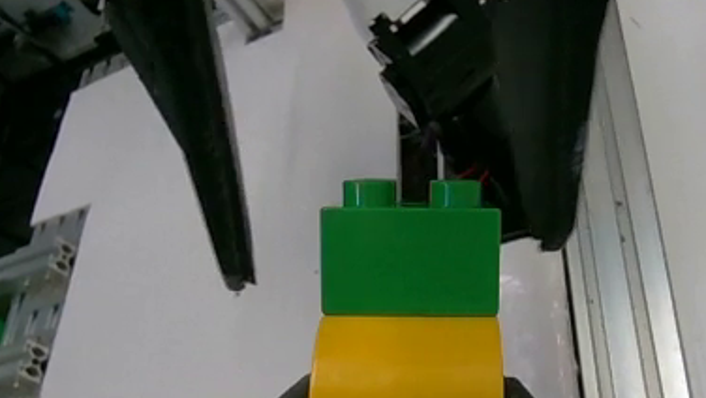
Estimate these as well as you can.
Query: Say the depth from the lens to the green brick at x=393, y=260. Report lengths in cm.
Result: 13.2 cm, roughly.
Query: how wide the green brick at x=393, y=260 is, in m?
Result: 0.019 m, roughly.
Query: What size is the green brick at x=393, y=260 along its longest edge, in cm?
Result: Roughly 3.2 cm.
